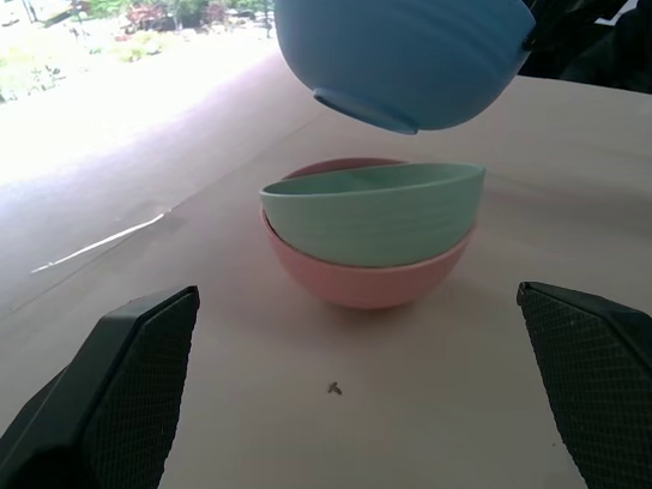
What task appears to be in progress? Stacking or nesting bowls.
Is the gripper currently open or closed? The gripper is open, with its two jaws held apart.
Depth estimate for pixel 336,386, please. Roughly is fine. About 249 millimeters
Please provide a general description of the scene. A green bowl rests at a tilt inside a pink bowl on a pale surface, while a blue bowl is positioned above them. Two dark gripper jaws are visible at the lower left and right edges. Bright light and some greenery appear in the upper left background.
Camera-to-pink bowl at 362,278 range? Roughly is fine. About 256 millimeters
